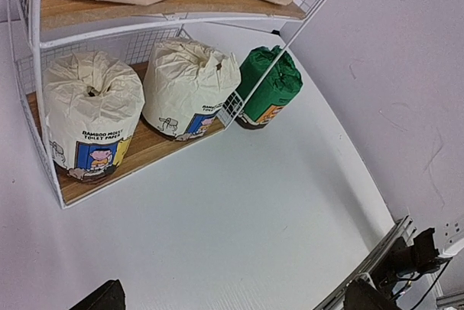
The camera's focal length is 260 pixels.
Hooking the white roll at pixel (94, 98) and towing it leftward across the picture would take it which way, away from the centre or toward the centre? away from the centre
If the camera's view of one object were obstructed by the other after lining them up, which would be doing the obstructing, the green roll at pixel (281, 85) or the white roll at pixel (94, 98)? the white roll
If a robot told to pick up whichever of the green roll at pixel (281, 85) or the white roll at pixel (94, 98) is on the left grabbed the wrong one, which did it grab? the green roll
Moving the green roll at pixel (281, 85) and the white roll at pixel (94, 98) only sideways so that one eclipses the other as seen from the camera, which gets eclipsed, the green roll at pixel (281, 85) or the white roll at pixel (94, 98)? the green roll
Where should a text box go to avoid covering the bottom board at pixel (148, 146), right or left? right
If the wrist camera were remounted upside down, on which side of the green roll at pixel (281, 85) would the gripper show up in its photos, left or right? right
